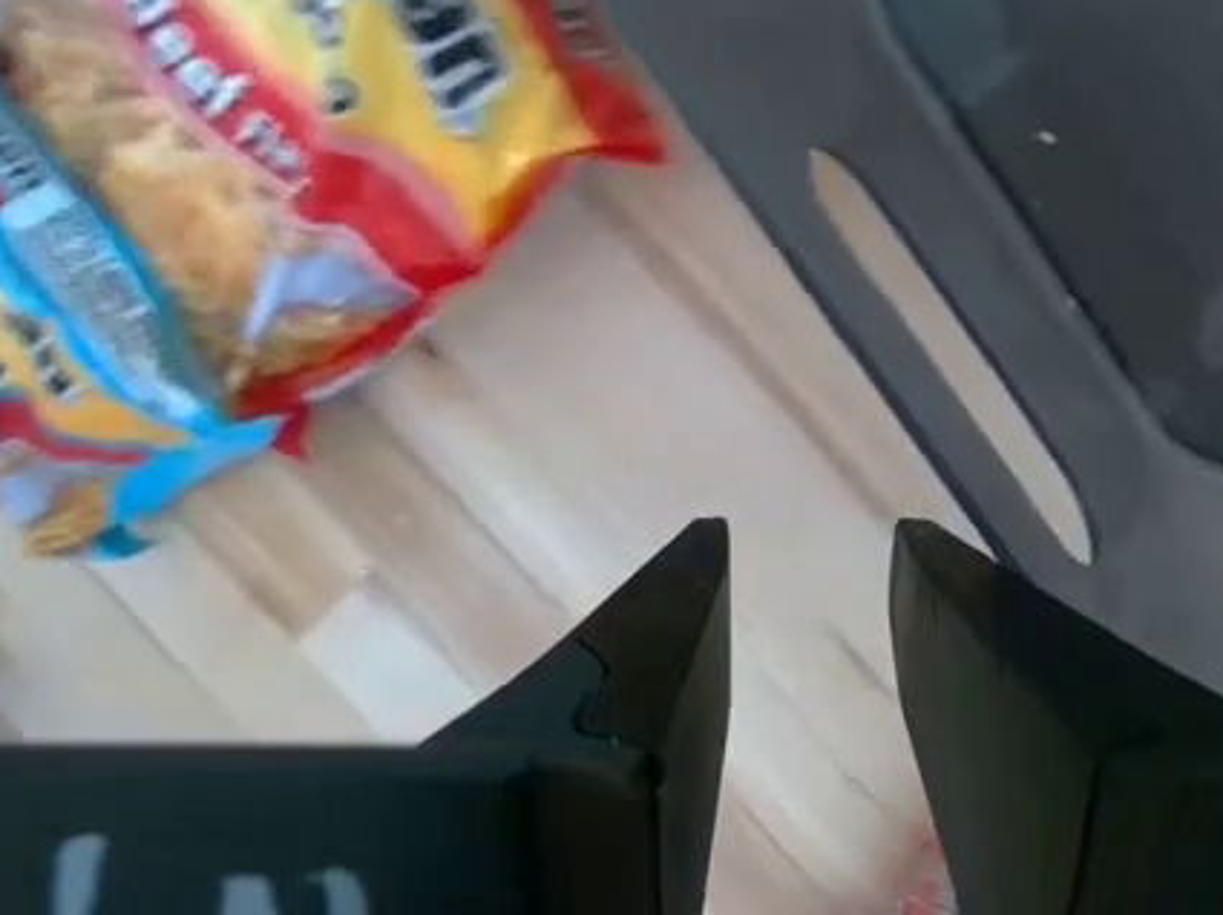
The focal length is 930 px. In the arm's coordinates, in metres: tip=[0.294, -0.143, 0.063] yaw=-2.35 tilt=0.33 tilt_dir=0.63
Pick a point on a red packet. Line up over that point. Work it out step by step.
Red packet: at (315, 82)
Spot straight below the gripper: (908, 388)
Error right in the image ≈ -0.098 m
Error up in the image ≈ 0.055 m
Image right, in the arm's axes = (cos(yaw), sin(yaw)) = (cos(-2.35), sin(-2.35)) = (-0.703, -0.711)
Image up, in the arm's axes = (-sin(yaw), cos(yaw)) = (0.711, -0.703)
Move = error right · image right + error up · image up = -0.098 · (-0.703, -0.711) + 0.055 · (0.711, -0.703) = (0.108, 0.031) m
Goal = tip + move = (0.294, -0.143) + (0.108, 0.031) = (0.402, -0.112) m
Distance to move = √(0.108² + 0.031²) = 0.112 m
Lined up already (within 0.02 m)? 0.112 ≥ 0.02, so no
